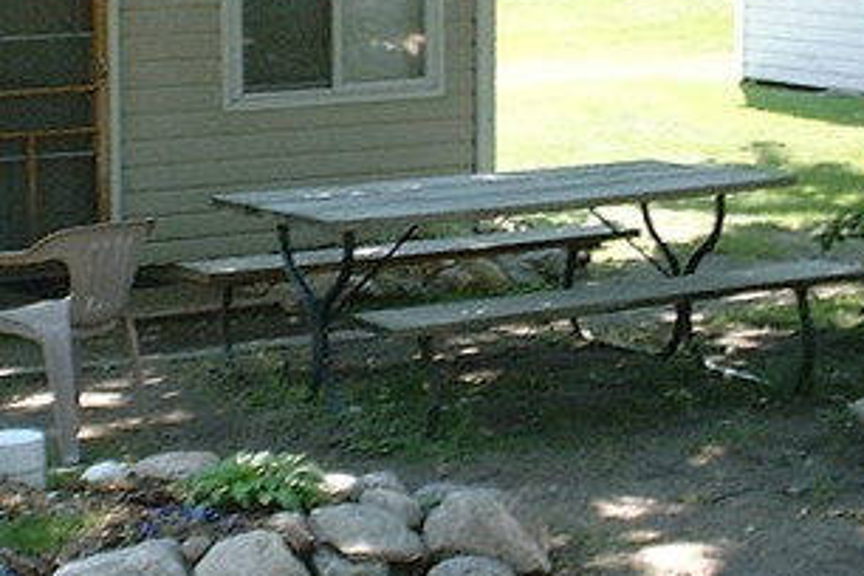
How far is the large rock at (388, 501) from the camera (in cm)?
766.8
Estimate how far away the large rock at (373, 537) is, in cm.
748.0
